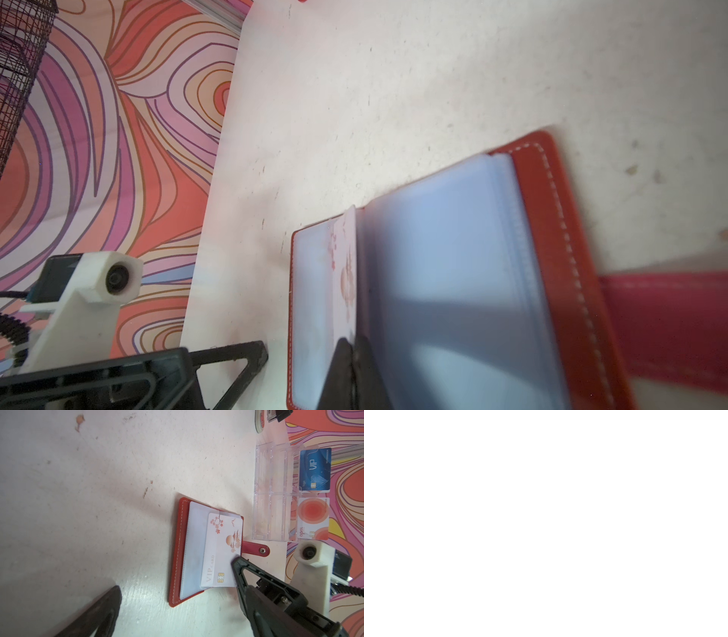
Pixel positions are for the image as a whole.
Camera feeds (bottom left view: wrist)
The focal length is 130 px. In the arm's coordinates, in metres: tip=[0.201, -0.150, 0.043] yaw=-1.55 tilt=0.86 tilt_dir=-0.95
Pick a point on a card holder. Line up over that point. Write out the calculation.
Card holder: at (176, 551)
Where the gripper would land: (156, 579)
Gap right in the picture ~ 0.019 m
Gap up in the picture ~ 0.022 m
Picture right, in the arm's axes = (cos(yaw), sin(yaw)) = (cos(-1.55), sin(-1.55)) = (0.021, -1.000)
Picture up, in the arm's axes = (-sin(yaw), cos(yaw)) = (1.000, 0.021)
Move = gap right * picture right + gap up * picture up = 0.019 * (0.021, -1.000) + 0.022 * (1.000, 0.021) = (0.022, -0.019) m
Target = tip + move = (0.201, -0.150) + (0.022, -0.019) = (0.223, -0.169) m
Distance to move = sqrt(0.022**2 + (-0.019)**2) = 0.029 m
Lined up to begin with (within 0.02 m)? 0.029 >= 0.02, so no
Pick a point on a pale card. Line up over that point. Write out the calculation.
Pale card: at (222, 547)
Where the gripper would land: (156, 579)
Gap right in the picture ~ 0.083 m
Gap up in the picture ~ 0.018 m
Picture right, in the arm's axes = (cos(yaw), sin(yaw)) = (cos(-1.55), sin(-1.55)) = (0.021, -1.000)
Picture up, in the arm's axes = (-sin(yaw), cos(yaw)) = (1.000, 0.021)
Move = gap right * picture right + gap up * picture up = 0.083 * (0.021, -1.000) + 0.018 * (1.000, 0.021) = (0.020, -0.083) m
Target = tip + move = (0.201, -0.150) + (0.020, -0.083) = (0.221, -0.233) m
Distance to move = sqrt(0.020**2 + (-0.083)**2) = 0.085 m
Lined up to begin with (within 0.02 m)? 0.085 >= 0.02, so no
